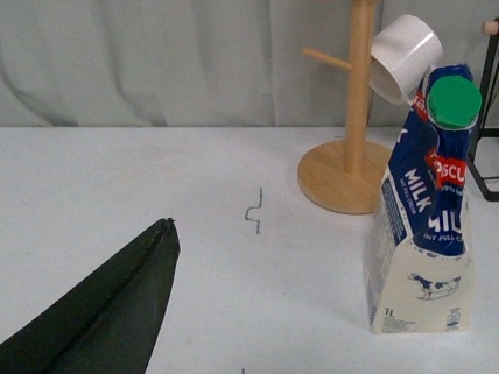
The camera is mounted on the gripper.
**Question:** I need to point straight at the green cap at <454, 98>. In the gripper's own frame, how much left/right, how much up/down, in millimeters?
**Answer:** right by 70 millimeters, down by 50 millimeters

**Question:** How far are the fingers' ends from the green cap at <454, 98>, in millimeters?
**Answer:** 182 millimeters

